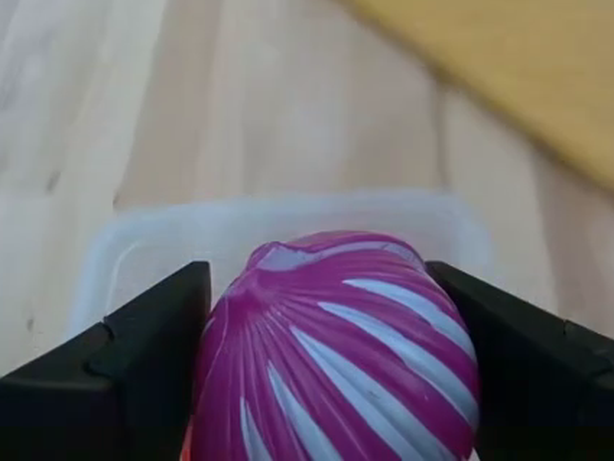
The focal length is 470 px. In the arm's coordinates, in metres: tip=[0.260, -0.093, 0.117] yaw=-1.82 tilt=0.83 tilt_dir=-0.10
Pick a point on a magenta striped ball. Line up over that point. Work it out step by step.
Magenta striped ball: at (335, 330)
Spot straight below the gripper: (321, 286)
Gap right in the picture ~ 0.003 m
Gap up in the picture ~ -0.017 m
Picture right, in the arm's axes = (cos(yaw), sin(yaw)) = (cos(-1.82), sin(-1.82)) = (-0.247, -0.969)
Picture up, in the arm's axes = (-sin(yaw), cos(yaw)) = (0.969, -0.247)
Move = gap right * picture right + gap up * picture up = 0.003 * (-0.247, -0.969) + (-0.017) * (0.969, -0.247) = (-0.017, 0.001) m
New position = tip + move = (0.260, -0.093) + (-0.017, 0.001) = (0.243, -0.092) m
Length of the move = sqrt((-0.017)**2 + 0.001**2) = 0.017 m
Lined up to begin with (within 0.02 m)? 0.017 < 0.02, so yes
